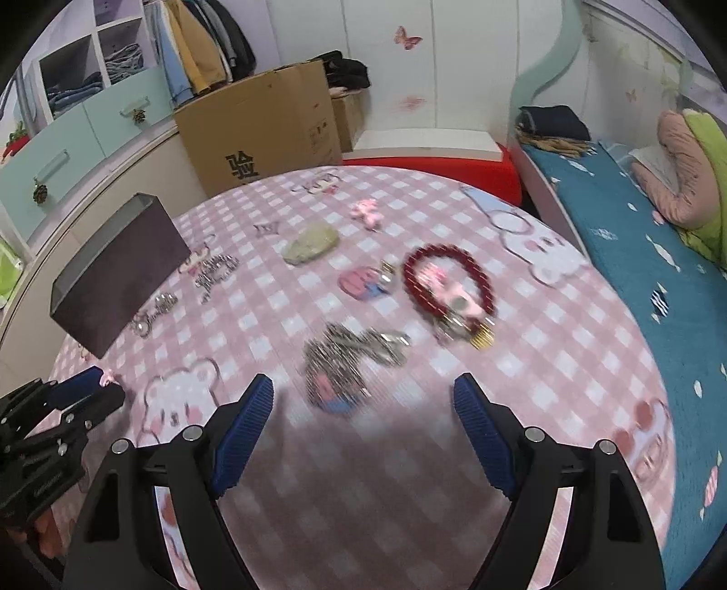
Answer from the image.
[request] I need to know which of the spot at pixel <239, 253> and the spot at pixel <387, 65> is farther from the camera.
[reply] The spot at pixel <387, 65>
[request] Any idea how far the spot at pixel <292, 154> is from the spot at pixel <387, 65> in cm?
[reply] 78.8 cm
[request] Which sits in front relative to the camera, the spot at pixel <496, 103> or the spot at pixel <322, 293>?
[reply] The spot at pixel <322, 293>
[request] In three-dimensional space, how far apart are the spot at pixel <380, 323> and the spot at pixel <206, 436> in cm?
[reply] 10.6 cm
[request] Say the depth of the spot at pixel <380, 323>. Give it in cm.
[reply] 15.3 cm
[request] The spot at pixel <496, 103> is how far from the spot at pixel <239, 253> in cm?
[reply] 143.0 cm
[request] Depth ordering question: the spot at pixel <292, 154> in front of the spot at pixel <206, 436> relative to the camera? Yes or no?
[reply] No
